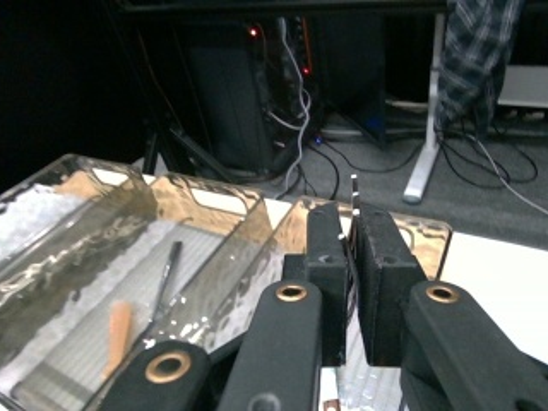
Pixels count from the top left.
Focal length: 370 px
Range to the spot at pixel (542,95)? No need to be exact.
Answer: 148 centimetres
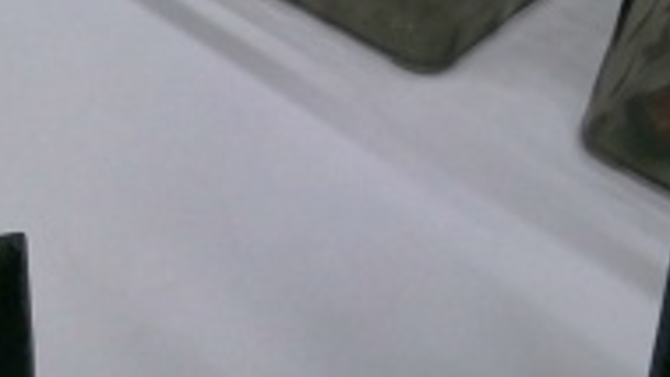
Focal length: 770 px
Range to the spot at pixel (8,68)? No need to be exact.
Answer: 22 centimetres
